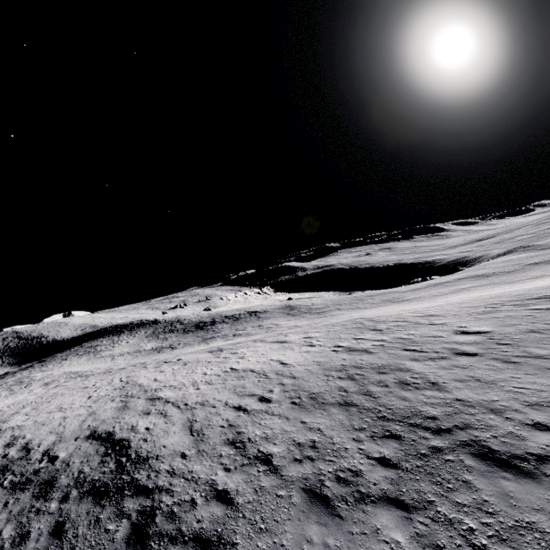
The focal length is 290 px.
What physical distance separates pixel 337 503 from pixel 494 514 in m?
2.93

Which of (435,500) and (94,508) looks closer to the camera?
(435,500)

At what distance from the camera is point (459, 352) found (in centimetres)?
1261

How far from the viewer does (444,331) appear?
15938 millimetres

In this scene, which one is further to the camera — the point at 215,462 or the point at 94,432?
the point at 94,432

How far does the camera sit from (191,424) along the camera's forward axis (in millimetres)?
10662

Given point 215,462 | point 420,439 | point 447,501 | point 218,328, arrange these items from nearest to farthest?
point 447,501, point 420,439, point 215,462, point 218,328

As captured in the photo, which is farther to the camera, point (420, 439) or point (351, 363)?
point (351, 363)

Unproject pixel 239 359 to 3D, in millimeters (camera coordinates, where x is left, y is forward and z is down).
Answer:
(2273, 18101, 5405)

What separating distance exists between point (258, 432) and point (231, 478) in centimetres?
189

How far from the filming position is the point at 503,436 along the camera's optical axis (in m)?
7.27

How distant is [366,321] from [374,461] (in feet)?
55.6

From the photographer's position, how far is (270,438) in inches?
354

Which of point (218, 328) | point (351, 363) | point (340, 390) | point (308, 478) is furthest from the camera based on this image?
point (218, 328)

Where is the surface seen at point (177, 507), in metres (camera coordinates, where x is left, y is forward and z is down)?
(2.39, 7.01, 5.73)

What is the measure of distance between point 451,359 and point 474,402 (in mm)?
3418

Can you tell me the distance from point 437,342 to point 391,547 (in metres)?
11.0

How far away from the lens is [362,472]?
7.02 meters

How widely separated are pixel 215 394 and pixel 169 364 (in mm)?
10294

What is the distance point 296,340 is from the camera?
20.6 metres

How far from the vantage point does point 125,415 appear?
40.5 feet

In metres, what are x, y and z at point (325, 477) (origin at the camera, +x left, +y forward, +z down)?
(-1.23, 7.09, 5.02)

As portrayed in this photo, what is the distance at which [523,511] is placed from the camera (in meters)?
5.41
